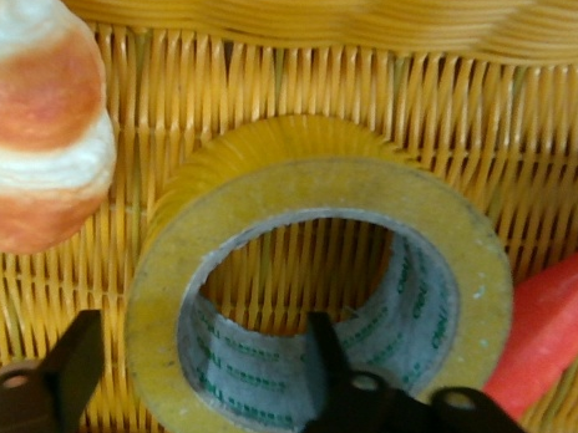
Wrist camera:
Q1. left or right: gripper position relative to the tape at <322, 281> in the image?
A1. Left

Q2. gripper goes 1.4cm forward, fingertips short of the tape at <322, 281>?
A2. Yes

